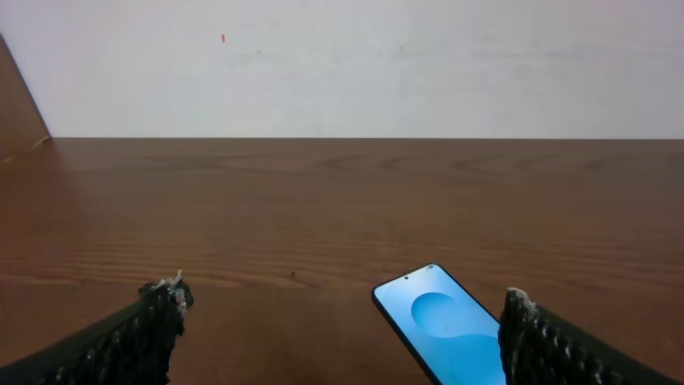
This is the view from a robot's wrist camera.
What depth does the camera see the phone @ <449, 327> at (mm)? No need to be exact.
273 millimeters.
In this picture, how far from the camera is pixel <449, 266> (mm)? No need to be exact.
344 millimeters.
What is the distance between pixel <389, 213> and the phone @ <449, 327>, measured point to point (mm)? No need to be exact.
172 millimeters.
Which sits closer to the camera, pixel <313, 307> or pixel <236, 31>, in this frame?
Pixel <313, 307>.
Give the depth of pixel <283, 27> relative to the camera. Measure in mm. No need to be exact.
532 millimeters.
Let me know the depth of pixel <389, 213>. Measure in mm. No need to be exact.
422 millimeters.
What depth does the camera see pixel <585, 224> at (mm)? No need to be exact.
397 millimeters.
